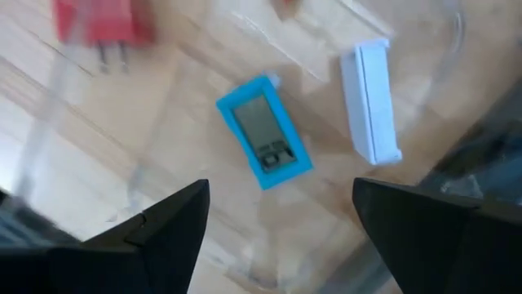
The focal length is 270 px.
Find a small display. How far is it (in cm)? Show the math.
Position in the image: (254, 115)
Opposite edges: (248, 103), (281, 167)
Span in the image = √((281 − 248)² + (167 − 103)²) = 72 px
Actual span ≈ 4.4 cm
Depth = focal length × actual span / span in the image = 270 × 4.4 / 72 = 16.5 cm
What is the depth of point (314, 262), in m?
0.20
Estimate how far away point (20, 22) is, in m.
0.17
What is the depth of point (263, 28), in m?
0.16
